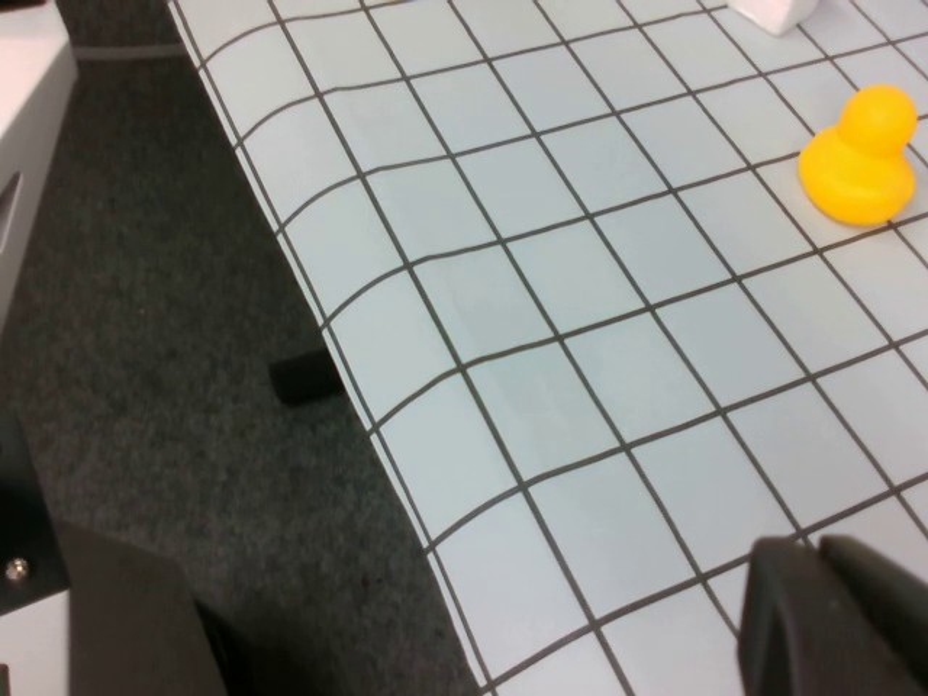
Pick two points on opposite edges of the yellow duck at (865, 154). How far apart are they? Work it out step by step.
True size ≈ 4.2 cm
Edge pixels: (834, 125), (911, 197)
Apparent size = sqrt((911 - 834)^2 + (197 - 125)^2) = 105 px
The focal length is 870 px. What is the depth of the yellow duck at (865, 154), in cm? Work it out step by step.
Distance from the camera = focal length * true size / apparent size = 870 * 4.2 / 105 = 34.8 cm
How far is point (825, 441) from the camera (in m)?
0.310
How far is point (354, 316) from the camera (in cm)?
31.4
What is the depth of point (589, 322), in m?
0.325
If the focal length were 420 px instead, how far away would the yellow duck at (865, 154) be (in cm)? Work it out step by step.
Distance from the camera = focal length * true size / apparent size = 420 * 4.2 / 105 = 16.8 cm
